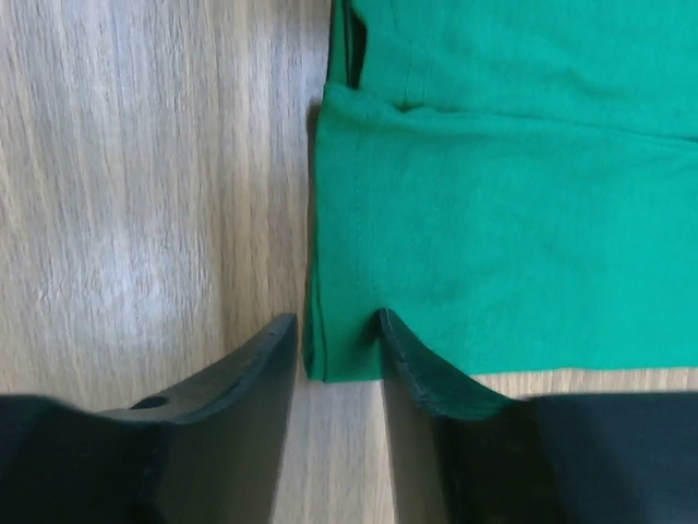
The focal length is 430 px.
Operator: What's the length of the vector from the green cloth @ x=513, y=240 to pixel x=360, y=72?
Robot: roughly 7.8 cm
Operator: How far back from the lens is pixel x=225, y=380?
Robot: roughly 8.6 cm
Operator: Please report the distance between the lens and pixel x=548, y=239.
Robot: roughly 15.7 cm
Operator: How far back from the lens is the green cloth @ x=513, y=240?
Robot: roughly 15.4 cm
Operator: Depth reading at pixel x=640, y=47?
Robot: roughly 15.3 cm
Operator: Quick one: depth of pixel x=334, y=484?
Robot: roughly 16.5 cm
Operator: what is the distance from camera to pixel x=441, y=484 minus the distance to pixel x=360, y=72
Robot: roughly -7.2 cm
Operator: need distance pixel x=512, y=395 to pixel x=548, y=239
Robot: roughly 6.7 cm
